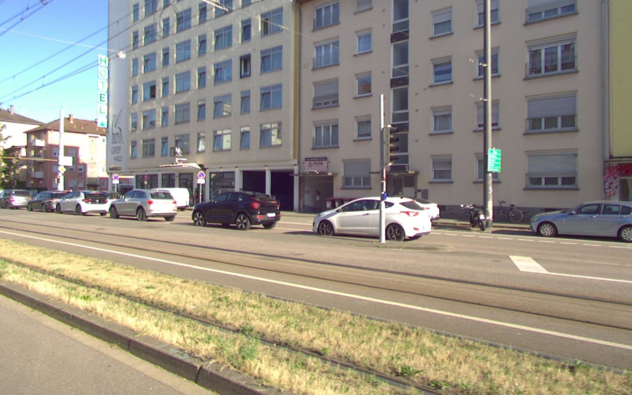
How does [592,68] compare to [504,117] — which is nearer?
[592,68]

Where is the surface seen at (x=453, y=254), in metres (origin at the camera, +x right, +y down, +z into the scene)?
(3.73, 1.49, 13.11)

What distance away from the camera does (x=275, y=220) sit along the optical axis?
1945 cm

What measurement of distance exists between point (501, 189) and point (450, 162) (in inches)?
126

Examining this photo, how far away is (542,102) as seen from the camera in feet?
78.1

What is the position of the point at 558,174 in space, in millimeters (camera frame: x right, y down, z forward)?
(11781, -1103, 23443)

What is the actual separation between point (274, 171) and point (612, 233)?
22724mm

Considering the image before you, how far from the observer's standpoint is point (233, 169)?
3804 centimetres

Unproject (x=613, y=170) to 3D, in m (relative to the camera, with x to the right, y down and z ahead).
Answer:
(13.44, -1.20, 21.84)

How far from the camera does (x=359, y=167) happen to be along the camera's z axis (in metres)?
30.7

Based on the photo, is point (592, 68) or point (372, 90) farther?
point (372, 90)

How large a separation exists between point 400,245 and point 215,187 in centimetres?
2825

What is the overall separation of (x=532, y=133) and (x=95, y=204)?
2497 cm

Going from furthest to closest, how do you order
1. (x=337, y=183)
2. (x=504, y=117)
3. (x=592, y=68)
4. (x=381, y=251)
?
(x=337, y=183), (x=504, y=117), (x=592, y=68), (x=381, y=251)

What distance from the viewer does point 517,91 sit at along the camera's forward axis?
80.1 feet

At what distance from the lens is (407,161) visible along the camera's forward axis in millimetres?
28543

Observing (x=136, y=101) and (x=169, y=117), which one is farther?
(x=136, y=101)

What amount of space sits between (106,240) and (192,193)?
27.5m

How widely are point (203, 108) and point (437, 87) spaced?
2307cm

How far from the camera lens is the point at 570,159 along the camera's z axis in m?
23.1

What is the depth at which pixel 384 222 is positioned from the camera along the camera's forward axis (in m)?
15.5

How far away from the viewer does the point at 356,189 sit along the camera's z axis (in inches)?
1214

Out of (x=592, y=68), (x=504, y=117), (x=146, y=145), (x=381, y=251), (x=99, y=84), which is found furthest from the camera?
(x=99, y=84)
